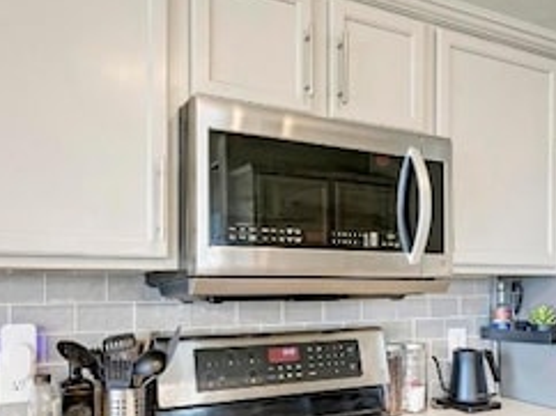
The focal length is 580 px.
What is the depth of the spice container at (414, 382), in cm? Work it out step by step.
Edges: (415, 342), (414, 413)
True span ≈ 23.7 cm
Apparent span = √((415 − 414)² + (413 − 342)²) = 71 px
Depth = focal length × true span ÷ apparent span = 580 × 23.7 ÷ 71 = 193.6 cm
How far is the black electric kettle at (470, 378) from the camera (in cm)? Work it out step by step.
Edges: (438, 378), (499, 378)
True span ≈ 20.7 cm
Apparent span = 499 − 438 = 61 px
Depth = focal length × true span ÷ apparent span = 580 × 20.7 ÷ 61 = 196.8 cm
